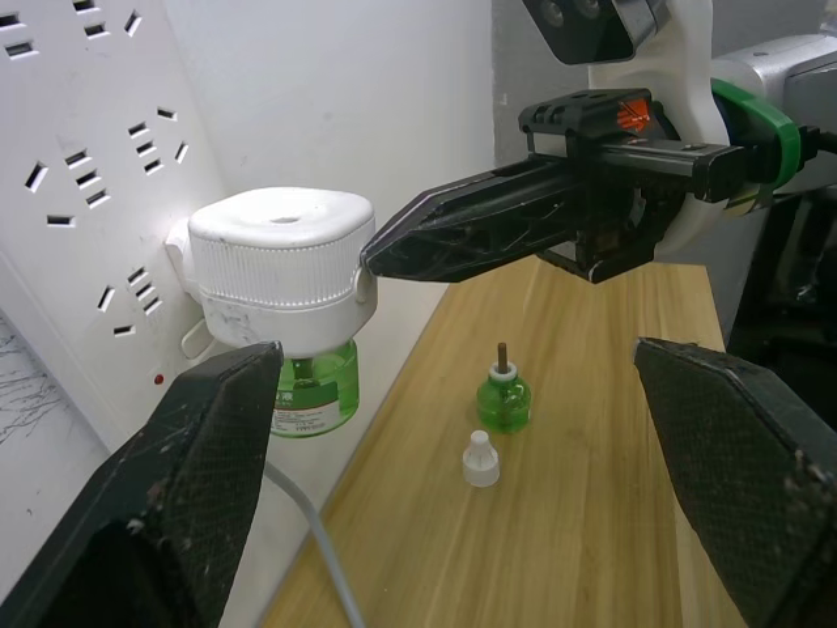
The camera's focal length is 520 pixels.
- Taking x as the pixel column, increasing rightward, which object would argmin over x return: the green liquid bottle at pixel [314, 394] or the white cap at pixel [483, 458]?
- the green liquid bottle
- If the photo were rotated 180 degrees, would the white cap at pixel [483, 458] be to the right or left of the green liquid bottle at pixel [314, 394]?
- left
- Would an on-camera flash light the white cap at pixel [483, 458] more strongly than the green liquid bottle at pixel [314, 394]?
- no
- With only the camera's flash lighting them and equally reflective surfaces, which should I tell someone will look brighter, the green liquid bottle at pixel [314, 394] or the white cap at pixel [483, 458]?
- the green liquid bottle
